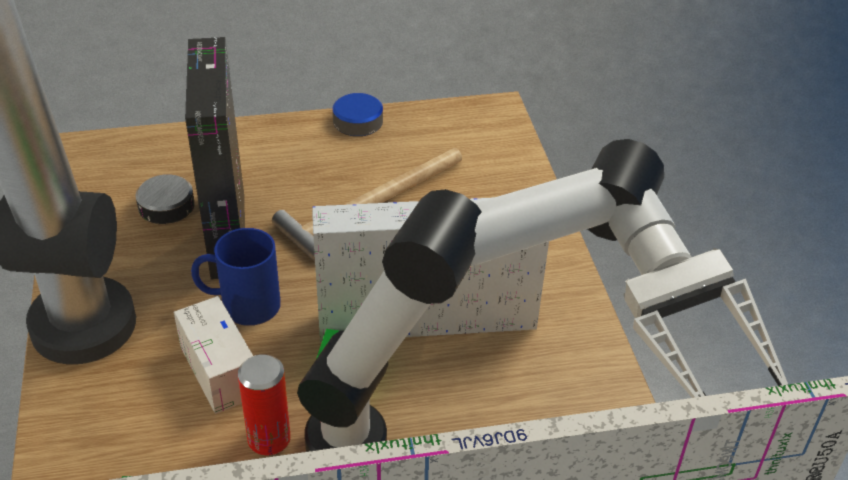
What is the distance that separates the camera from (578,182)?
108.6cm

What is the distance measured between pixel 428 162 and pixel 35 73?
699 mm

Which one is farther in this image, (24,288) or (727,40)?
(727,40)

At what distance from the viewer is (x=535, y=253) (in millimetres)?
1360

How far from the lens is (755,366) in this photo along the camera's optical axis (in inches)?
91.22

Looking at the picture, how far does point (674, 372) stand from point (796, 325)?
1535 mm

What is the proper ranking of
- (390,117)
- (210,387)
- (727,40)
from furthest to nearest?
(727,40) > (390,117) > (210,387)

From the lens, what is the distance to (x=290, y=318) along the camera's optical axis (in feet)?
4.804

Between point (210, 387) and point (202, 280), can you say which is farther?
point (202, 280)

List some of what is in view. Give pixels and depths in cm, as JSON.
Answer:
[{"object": "mug", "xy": [244, 285], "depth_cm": 140.0}, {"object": "can", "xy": [264, 404], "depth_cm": 122.4}]

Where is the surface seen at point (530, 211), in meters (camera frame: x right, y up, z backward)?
(0.105, 0.028, -1.043)

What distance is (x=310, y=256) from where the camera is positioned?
153.8 centimetres

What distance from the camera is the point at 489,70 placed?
10.321ft

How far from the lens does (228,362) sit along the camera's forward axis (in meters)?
1.311

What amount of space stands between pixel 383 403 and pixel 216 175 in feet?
1.212

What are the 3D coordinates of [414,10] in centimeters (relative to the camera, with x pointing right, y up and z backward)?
(-3.0, 73.4, -338.9)

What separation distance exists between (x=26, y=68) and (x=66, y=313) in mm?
379

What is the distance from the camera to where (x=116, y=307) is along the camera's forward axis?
4.672ft
